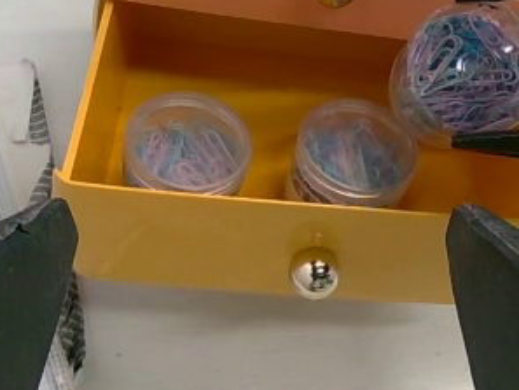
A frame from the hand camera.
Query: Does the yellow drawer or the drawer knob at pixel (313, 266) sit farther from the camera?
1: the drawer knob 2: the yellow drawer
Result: 2
